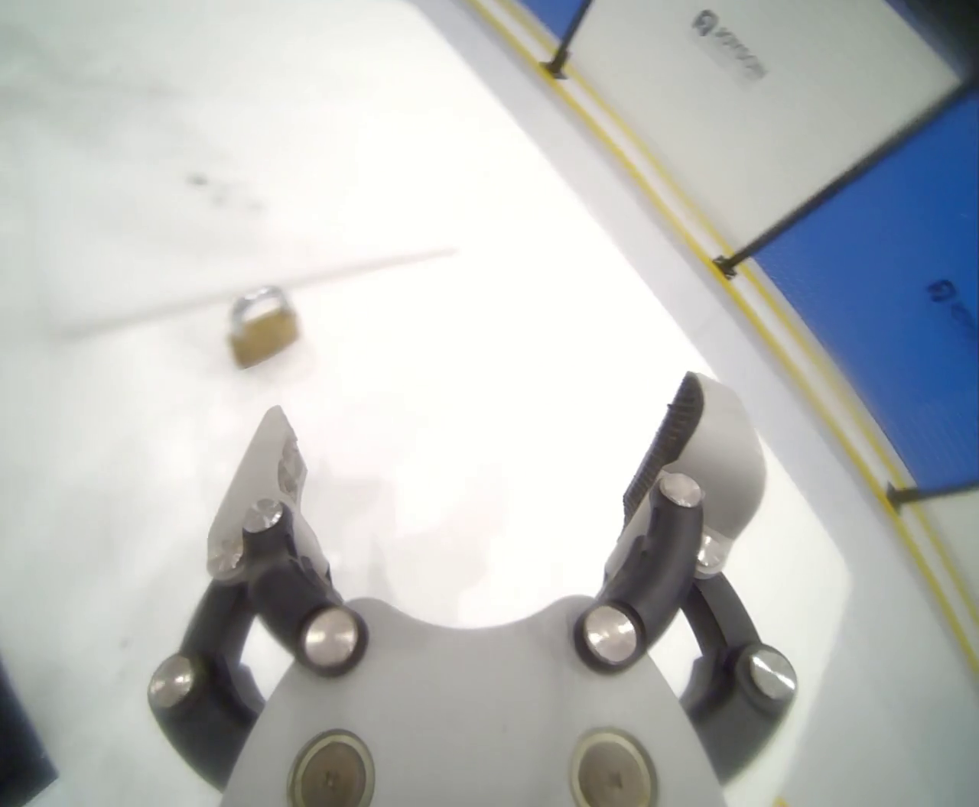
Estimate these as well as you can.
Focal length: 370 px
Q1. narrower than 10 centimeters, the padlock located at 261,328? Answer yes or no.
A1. Yes

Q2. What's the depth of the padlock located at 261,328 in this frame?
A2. The depth is 22.0 centimeters.

